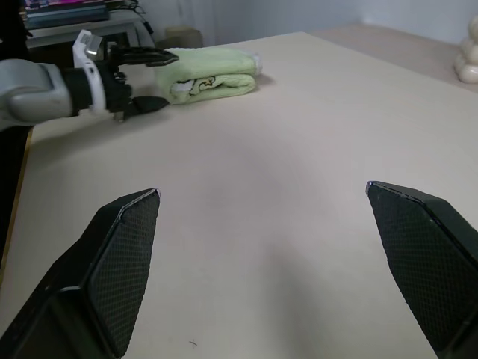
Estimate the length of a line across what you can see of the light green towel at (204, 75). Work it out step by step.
Actual span ≈ 15.2 cm
Opposite edges: (155, 76), (258, 74)
Span in the image = √((258 - 155)² + (76 - 74)²) = 103 px
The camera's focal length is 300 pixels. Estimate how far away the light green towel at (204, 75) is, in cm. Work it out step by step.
Distance = focal length · actual span / span in the image = 300 · 15.2 / 103 = 44.3 cm
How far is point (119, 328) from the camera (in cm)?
6.6
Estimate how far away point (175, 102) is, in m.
0.432
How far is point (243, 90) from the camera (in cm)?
44.5
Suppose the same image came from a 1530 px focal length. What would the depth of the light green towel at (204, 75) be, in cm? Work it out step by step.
Distance = focal length · actual span / span in the image = 1530 · 15.2 / 103 = 225.8 cm
